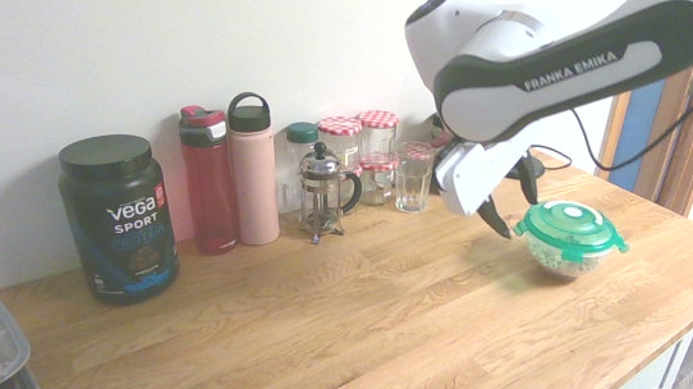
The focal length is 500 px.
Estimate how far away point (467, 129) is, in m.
0.51
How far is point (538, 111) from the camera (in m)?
0.47
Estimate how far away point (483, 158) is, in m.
0.67
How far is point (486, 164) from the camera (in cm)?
67.3
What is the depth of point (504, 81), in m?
0.46
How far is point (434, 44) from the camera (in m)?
0.57
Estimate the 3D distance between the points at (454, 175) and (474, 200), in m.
0.05
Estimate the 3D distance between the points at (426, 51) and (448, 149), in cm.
12.7
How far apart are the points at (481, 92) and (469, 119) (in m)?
0.03
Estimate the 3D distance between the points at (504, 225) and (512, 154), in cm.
10.5
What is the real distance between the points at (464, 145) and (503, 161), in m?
0.07
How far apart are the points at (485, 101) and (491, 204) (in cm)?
25.2
